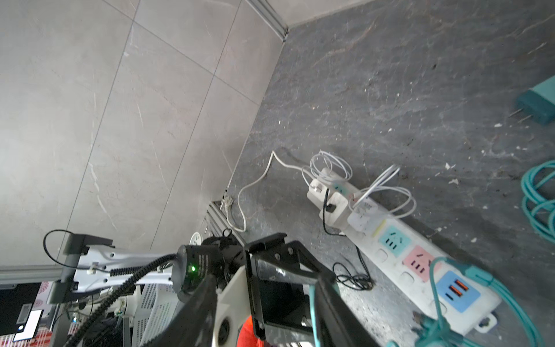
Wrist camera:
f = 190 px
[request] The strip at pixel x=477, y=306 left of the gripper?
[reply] nope
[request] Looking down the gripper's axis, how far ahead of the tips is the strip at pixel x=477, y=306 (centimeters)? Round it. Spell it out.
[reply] eight centimetres
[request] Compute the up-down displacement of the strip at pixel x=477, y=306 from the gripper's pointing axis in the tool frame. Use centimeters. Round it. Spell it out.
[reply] sixteen centimetres down
